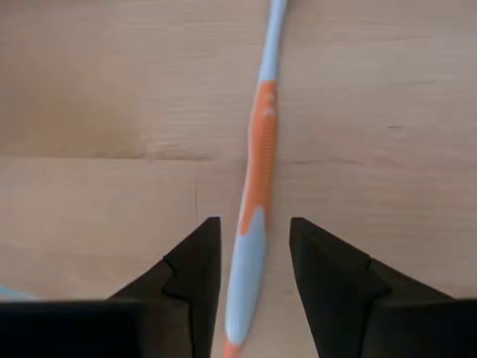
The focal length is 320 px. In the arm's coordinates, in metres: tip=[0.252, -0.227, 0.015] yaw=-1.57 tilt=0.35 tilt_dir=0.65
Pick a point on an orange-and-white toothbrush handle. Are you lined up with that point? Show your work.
Orange-and-white toothbrush handle: at (254, 203)
Going straight down, the gripper lands at: (268, 216)
Offset right in the image ≈ -0.006 m
Offset up in the image ≈ 0.005 m
Image right, in the arm's axes = (cos(yaw), sin(yaw)) = (cos(-1.57), sin(-1.57)) = (0.001, -1.000)
Image up, in the arm's axes = (-sin(yaw), cos(yaw)) = (1.000, 0.001)
Move = offset right * image right + offset up * image up = -0.006 * (0.001, -1.000) + 0.005 * (1.000, 0.001) = (0.005, 0.006) m
Goal = tip + move = (0.252, -0.227) + (0.005, 0.006) = (0.257, -0.221) m
Length of the move = sqrt(0.005^2 + 0.006^2) = 0.008 m
Lined up (within 0.02 m)? 0.008 < 0.02, so yes
